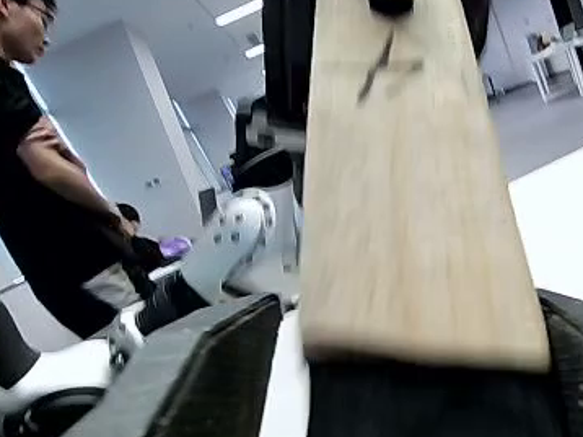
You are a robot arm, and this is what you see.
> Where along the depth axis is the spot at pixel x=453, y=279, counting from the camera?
8.4 cm
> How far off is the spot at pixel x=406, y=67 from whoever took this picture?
11.7 cm
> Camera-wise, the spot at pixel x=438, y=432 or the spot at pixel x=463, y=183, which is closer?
the spot at pixel x=438, y=432
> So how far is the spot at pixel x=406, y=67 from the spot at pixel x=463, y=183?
3.5 cm
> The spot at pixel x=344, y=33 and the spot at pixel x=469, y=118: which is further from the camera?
the spot at pixel x=344, y=33
